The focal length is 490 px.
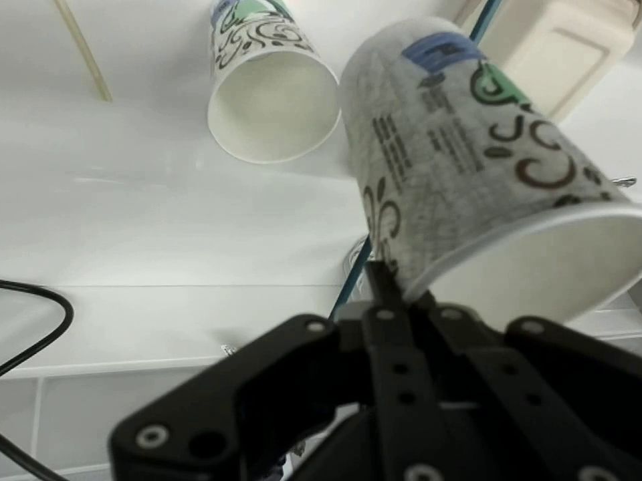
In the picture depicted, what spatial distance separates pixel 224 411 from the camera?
0.090m

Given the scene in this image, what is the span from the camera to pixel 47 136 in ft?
1.316

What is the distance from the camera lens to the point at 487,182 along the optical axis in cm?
13.6

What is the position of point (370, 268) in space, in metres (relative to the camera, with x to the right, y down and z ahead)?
(0.016, 0.009, 0.161)

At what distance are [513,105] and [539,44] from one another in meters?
0.253

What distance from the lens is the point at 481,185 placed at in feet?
0.447

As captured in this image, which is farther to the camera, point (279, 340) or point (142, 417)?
point (279, 340)

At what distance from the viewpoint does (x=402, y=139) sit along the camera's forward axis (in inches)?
6.39

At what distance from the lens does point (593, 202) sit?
12.7cm

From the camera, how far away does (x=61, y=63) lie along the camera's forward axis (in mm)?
356

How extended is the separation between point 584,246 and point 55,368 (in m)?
0.523

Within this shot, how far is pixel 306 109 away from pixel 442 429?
0.260 m

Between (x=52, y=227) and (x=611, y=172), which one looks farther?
(x=611, y=172)

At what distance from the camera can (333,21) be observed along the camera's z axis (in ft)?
1.267

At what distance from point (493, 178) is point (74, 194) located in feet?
1.407

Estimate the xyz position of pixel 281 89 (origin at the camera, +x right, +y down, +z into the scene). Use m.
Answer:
(-0.026, -0.098, 0.316)

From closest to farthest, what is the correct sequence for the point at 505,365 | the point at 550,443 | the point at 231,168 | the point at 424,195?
the point at 550,443, the point at 505,365, the point at 424,195, the point at 231,168

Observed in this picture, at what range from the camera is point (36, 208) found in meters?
0.459

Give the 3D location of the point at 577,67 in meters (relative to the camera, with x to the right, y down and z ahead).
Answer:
(0.201, -0.136, 0.395)

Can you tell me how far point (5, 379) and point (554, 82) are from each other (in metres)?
0.586

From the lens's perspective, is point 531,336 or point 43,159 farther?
point 43,159

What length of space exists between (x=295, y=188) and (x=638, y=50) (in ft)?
1.202

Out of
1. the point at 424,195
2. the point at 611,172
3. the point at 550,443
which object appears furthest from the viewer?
the point at 611,172
